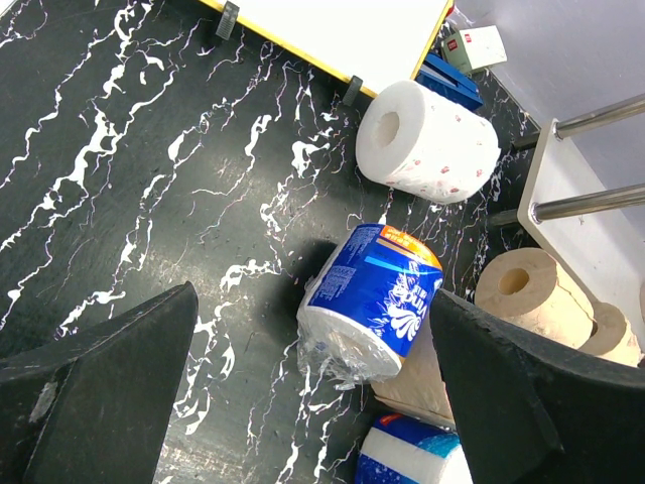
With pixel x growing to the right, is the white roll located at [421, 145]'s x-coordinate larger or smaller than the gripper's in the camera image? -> Larger
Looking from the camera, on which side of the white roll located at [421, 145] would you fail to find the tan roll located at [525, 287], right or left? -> Left
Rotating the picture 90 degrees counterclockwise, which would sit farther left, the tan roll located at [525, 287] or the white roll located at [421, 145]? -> The white roll
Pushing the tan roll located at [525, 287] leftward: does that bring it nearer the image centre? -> Yes
